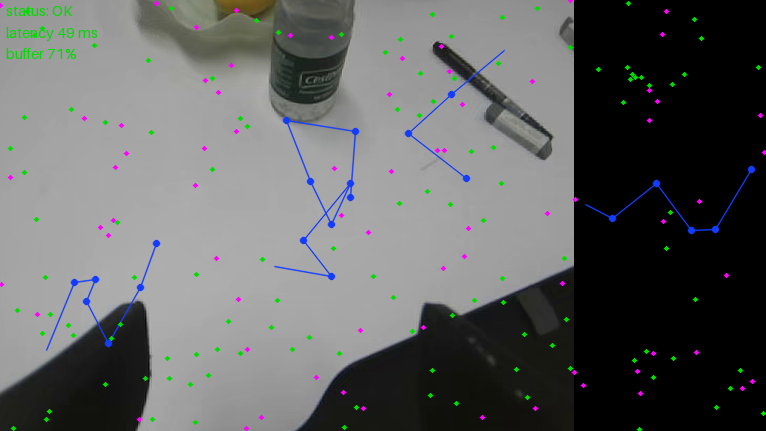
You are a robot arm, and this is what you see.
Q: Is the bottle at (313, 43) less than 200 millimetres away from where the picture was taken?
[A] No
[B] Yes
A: [A]
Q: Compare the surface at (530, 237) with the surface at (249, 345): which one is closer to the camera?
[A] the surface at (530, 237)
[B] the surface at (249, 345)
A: [B]
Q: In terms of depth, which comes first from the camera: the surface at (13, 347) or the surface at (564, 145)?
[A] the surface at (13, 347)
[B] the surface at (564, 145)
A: [A]
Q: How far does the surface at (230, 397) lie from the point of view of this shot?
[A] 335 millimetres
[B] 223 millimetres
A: [A]
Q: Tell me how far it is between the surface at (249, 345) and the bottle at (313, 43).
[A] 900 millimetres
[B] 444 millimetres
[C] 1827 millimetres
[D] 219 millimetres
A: [D]
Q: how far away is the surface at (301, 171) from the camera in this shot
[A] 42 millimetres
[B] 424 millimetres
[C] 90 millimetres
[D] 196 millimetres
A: [B]
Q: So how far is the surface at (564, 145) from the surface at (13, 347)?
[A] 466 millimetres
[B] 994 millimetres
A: [A]
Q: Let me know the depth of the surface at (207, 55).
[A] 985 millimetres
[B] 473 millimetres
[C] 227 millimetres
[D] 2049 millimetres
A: [B]
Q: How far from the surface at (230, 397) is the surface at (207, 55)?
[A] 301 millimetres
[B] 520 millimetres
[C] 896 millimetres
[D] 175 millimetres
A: [A]
